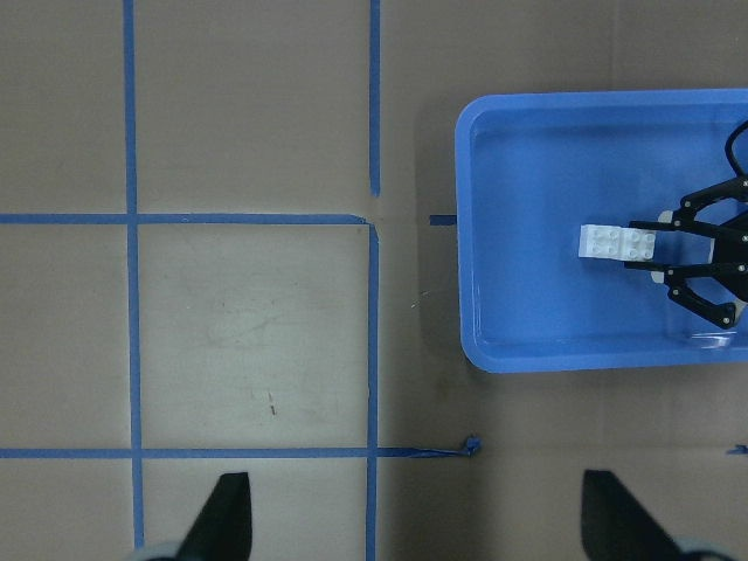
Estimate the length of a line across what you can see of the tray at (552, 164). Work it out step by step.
Actual size ≈ 26.3 cm
Opposite edges: (600, 92), (607, 368)
Size in pixels = √((607 − 600)² + (368 − 92)²) = 276 px
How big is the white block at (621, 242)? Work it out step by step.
Actual size ≈ 7.1 cm
Opposite edges: (580, 239), (654, 246)
Size in pixels = √((654 − 580)² + (246 − 239)²) = 74 px
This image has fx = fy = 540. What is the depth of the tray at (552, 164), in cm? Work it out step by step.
Depth = focal length × actual size / size in pixels = 540 × 26.3 / 276 = 51.5 cm
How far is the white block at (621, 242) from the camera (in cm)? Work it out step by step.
Depth = focal length × actual size / size in pixels = 540 × 7.1 / 74 = 51.8 cm
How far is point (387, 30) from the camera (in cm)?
53.2
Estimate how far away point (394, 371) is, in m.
0.553
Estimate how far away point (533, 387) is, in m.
0.557
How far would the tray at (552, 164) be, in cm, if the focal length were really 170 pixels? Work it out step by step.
Depth = focal length × actual size / size in pixels = 170 × 26.3 / 276 = 16.2 cm
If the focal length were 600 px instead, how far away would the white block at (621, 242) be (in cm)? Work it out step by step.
Depth = focal length × actual size / size in pixels = 600 × 7.1 / 74 = 57.6 cm
